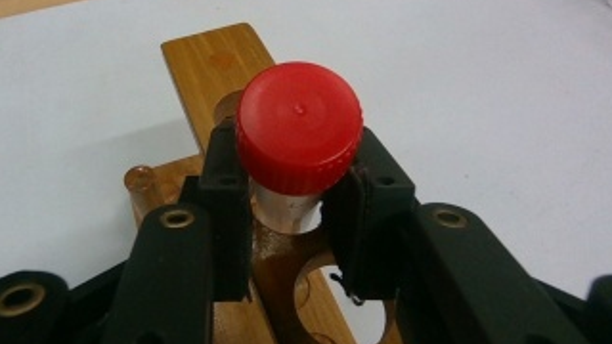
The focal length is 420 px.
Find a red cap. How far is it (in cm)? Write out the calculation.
Location: (301, 125)
Endpoints: (300, 62), (300, 193)
Span in pixels = 193 - 62 = 131 px
Physical span ≈ 2.0 cm
Distance = focal length · physical span / span in pixels = 420 · 2.0 / 131 = 6.4 cm
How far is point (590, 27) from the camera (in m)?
0.283
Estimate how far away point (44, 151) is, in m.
0.227
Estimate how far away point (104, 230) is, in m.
0.199
